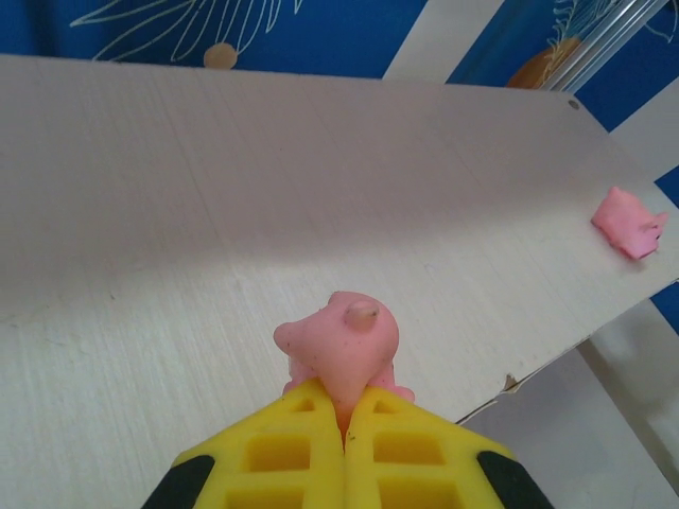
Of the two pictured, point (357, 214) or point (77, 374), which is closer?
point (77, 374)

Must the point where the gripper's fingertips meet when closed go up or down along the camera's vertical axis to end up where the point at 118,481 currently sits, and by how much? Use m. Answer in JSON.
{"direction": "down", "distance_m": 0.024}

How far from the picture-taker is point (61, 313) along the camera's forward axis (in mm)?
122

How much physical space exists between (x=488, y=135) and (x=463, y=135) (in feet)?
0.09

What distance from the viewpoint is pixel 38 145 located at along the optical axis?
148mm

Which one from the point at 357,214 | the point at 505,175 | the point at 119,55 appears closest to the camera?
the point at 357,214

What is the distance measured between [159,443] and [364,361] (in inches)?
2.75

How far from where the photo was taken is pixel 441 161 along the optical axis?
252mm

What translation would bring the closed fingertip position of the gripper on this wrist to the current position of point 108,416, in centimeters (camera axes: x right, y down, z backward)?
(-6.5, 1.0, -1.9)

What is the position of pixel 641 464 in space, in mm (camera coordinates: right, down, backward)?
(489, 343, -670)

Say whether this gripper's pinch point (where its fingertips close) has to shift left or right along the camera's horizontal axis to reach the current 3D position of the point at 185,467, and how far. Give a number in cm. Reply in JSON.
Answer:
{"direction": "left", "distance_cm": 2.4}

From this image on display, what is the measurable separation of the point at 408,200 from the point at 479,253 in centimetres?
4.6

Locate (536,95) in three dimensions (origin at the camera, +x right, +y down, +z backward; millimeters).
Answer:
(178, -143, -375)

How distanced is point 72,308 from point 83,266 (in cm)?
1.5

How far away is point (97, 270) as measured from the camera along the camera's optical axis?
0.13 metres

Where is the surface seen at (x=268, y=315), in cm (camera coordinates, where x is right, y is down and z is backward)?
(-2.5, 2.2, -15.0)

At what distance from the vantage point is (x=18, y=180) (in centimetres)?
13.8

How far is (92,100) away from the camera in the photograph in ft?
0.55

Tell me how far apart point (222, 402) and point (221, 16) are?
386 mm

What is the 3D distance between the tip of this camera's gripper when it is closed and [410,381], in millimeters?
72

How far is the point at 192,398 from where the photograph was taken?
124 millimetres

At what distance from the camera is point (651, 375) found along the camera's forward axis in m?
0.73

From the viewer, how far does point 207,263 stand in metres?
0.15

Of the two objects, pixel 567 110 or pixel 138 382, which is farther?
pixel 567 110

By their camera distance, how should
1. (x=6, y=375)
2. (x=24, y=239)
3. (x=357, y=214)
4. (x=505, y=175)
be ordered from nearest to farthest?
(x=6, y=375) < (x=24, y=239) < (x=357, y=214) < (x=505, y=175)

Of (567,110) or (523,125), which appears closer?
(523,125)

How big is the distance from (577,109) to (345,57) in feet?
0.87
